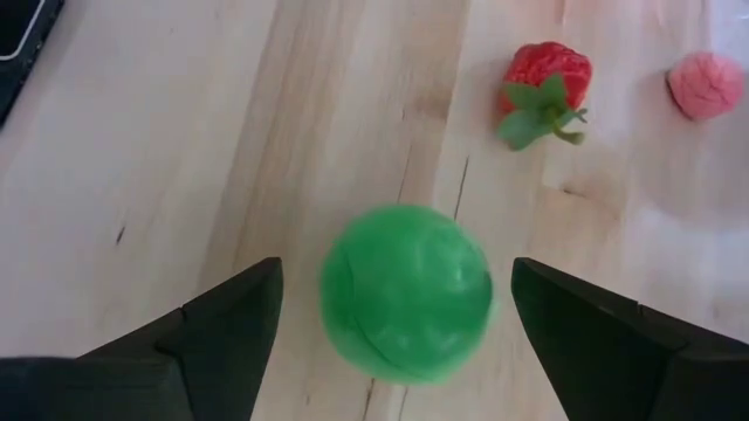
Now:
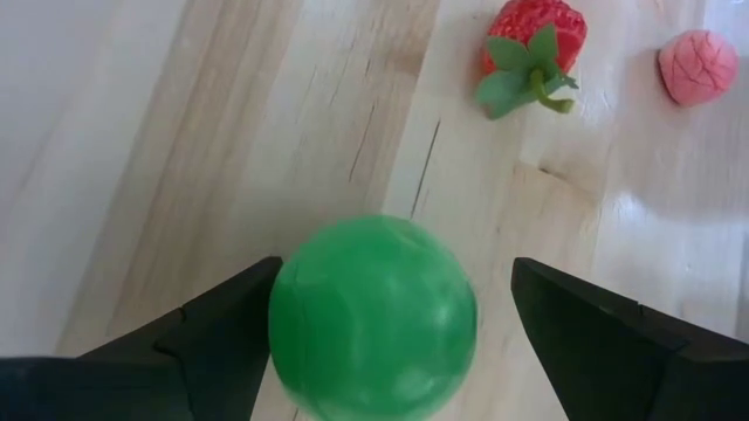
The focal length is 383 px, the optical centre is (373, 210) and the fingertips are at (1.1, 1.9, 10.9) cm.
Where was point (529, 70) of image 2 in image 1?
[543, 108]
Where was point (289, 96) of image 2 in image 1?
[342, 143]
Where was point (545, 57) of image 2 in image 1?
[556, 97]
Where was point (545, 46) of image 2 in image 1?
[555, 88]
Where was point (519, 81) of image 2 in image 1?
[535, 117]
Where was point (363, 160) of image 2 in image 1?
[407, 188]
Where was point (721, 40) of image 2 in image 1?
[724, 60]
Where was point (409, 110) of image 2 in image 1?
[441, 148]
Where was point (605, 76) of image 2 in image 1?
[618, 101]
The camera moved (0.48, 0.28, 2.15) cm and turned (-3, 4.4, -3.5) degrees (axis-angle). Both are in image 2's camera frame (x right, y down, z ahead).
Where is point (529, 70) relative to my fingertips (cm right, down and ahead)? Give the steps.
Same point in image 1: (543, 108)
Lens distortion: small
Corrected for the turn = (543, 108) rotated by (3, -4.4, 3.5) degrees = (517, 99)
Shift in y = 99 - 70 = 29 px
Pixels from centre = 99 - 210 = -111 px
Depth = (focal length * move down - pixels from centre * move ahead) / shift = (383 * 0.28 - (-111) * 2.15) / 29 = (107.24 - (-238.65)) / 29 = 345.89 / 29 = 11.9 cm
Right of the camera = (x - centre x) * depth / focal length = (529 - 373) * 11.9 / 383 = 4.8 cm
Down from the camera = (y - centre y) * depth / focal length = (70 - 210) * 11.9 / 383 = -4.3 cm
Offset = (right, down, depth) - fingertips = (4.8, -4.3, 11.9) - (1.1, 1.9, 10.9) = (3.7, -6.2, 1.0) cm
Between the fingers? no
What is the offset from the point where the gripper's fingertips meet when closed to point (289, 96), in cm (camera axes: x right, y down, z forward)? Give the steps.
Same point in image 1: (342, 143)
Lens distortion: small
Corrected for the turn = (342, 143) rotated by (3, -4.4, 3.5) degrees = (317, 119)
Shift in x = 317 - 289 = 28 px
Pixels from centre = 317 - 373 = -56 px
Depth = (focal length * move right - pixels from centre * move ahead) / shift = (383 * 0.48 - (-56) * 2.15) / 28 = (183.84 - (-120.4)) / 28 = 304.24 / 28 = 10.9 cm
Right of the camera = (x - centre x) * depth / focal length = (289 - 373) * 10.9 / 383 = -2.4 cm
Down from the camera = (y - centre y) * depth / focal length = (96 - 210) * 10.9 / 383 = -3.2 cm
Offset = (right, down, depth) - fingertips = (-2.4, -3.2, 10.9) - (1.1, 1.9, 10.9) = (-3.5, -5.1, 0.0) cm
Between the fingers? no
